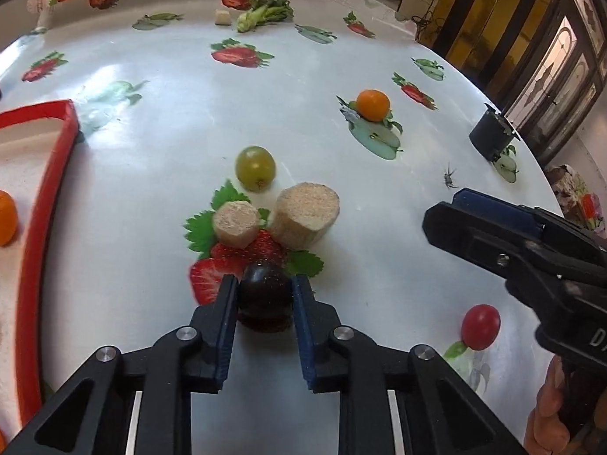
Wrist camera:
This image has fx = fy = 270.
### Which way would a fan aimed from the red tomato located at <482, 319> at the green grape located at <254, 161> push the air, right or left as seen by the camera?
Left

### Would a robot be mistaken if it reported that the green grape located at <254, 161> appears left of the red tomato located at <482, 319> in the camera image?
No

